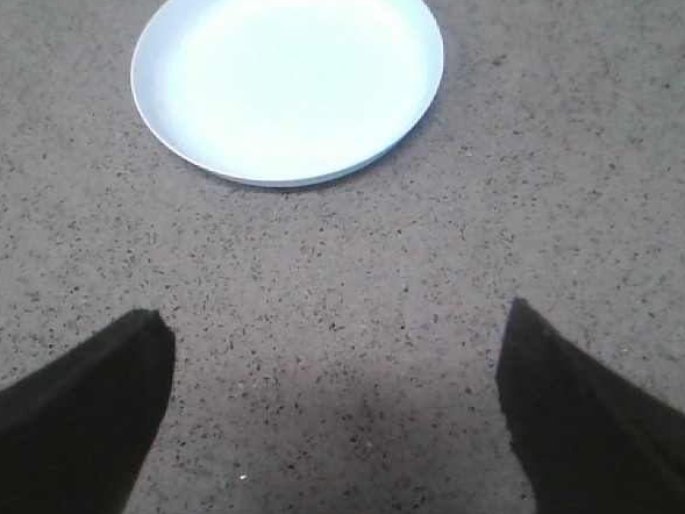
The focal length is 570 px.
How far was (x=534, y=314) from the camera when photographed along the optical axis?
103 mm

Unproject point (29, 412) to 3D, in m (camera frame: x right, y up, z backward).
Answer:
(-0.039, -0.020, -0.074)

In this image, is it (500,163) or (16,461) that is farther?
(500,163)

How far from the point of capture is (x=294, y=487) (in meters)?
0.243

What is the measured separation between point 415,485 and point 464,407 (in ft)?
0.126

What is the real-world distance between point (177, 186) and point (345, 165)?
0.095 metres

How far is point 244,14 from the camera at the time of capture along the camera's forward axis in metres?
0.367

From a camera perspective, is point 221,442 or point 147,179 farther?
point 147,179

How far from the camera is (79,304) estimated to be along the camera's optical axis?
0.925 ft

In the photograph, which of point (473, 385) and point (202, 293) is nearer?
point (473, 385)

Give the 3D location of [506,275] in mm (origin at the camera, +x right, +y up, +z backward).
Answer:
(80, -9, -281)

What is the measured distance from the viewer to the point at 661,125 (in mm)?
317

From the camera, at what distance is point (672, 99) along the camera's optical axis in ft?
1.065

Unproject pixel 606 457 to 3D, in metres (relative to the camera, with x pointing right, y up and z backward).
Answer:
(0.036, -0.027, -0.080)

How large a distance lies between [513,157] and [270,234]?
0.139 meters

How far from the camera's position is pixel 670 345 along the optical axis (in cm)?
26.3

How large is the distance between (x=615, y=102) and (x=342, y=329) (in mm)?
206

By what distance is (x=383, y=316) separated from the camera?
0.898 feet

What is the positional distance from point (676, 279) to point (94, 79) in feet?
1.125

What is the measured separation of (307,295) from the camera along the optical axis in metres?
0.280

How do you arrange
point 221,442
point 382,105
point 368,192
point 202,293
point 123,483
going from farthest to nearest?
point 382,105 → point 368,192 → point 202,293 → point 221,442 → point 123,483

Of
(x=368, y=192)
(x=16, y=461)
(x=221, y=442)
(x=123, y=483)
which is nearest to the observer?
(x=16, y=461)

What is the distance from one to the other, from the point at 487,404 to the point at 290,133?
0.179m
